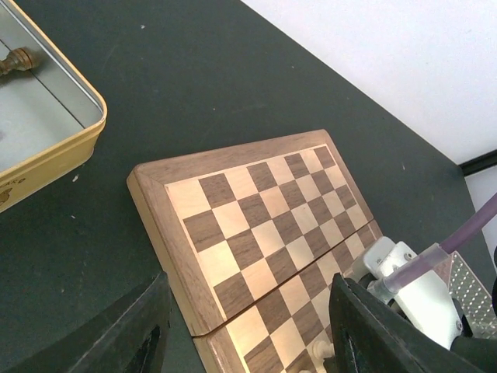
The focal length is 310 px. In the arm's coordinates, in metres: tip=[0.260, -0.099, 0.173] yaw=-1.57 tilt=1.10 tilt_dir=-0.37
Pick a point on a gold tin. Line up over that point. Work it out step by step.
Gold tin: at (52, 110)
Where the gripper would land: (115, 330)
Gap right in the image ≈ -0.087 m
Gap up in the image ≈ 0.157 m
Image right, in the arm's axes = (cos(yaw), sin(yaw)) = (cos(-1.57), sin(-1.57)) = (0.001, -1.000)
Image up, in the arm's axes = (-sin(yaw), cos(yaw)) = (1.000, 0.001)
Move = gap right × image right + gap up × image up = -0.087 × (0.001, -1.000) + 0.157 × (1.000, 0.001) = (0.157, 0.087) m
Goal = tip + move = (0.260, -0.099) + (0.157, 0.087) = (0.417, -0.012) m
Length of the move = √(0.157² + 0.087²) = 0.179 m
Lined up already (within 0.02 m)? 0.179 ≥ 0.02, so no
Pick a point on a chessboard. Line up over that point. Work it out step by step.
Chessboard: at (241, 217)
Where the gripper would land: (115, 330)
Gap right in the image ≈ 0.085 m
Gap up in the image ≈ 0.102 m
Image right, in the arm's axes = (cos(yaw), sin(yaw)) = (cos(-1.57), sin(-1.57)) = (0.001, -1.000)
Image up, in the arm's axes = (-sin(yaw), cos(yaw)) = (1.000, 0.001)
Move = gap right × image right + gap up × image up = 0.085 × (0.001, -1.000) + 0.102 × (1.000, 0.001) = (0.102, -0.085) m
Goal = tip + move = (0.260, -0.099) + (0.102, -0.085) = (0.362, -0.184) m
Length of the move = √(0.102² + (-0.085)²) = 0.133 m
Lined up already (within 0.02 m)? 0.133 ≥ 0.02, so no
